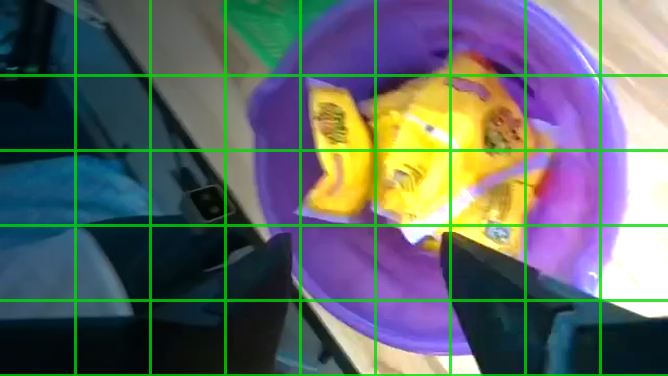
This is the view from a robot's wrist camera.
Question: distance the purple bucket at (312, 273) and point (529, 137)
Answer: 5.2 inches

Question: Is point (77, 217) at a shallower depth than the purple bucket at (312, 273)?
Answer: no

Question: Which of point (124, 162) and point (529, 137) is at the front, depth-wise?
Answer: point (529, 137)

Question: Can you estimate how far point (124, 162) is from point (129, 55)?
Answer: 79.1 inches

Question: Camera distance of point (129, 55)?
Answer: 18.2 inches

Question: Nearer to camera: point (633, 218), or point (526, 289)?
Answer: point (526, 289)

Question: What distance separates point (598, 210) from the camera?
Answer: 4.6 inches

